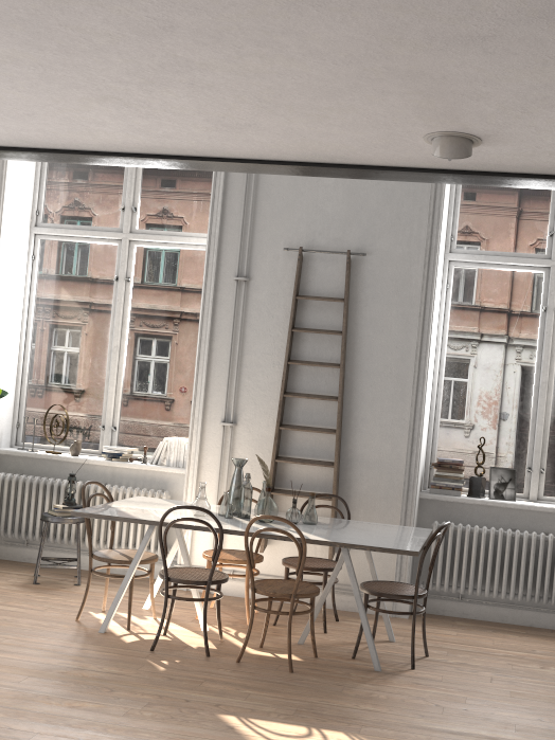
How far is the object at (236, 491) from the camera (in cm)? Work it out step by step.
Edge pixels: (238, 457), (234, 516)
Real span: about 40.9 cm
Span in the image = sqrt((238 - 234)^2 + (516 - 457)^2) = 59 px
Focal length: about 940 px
Depth = focal length * real span / span in the image = 940 * 40.9 / 59 = 651.6 cm
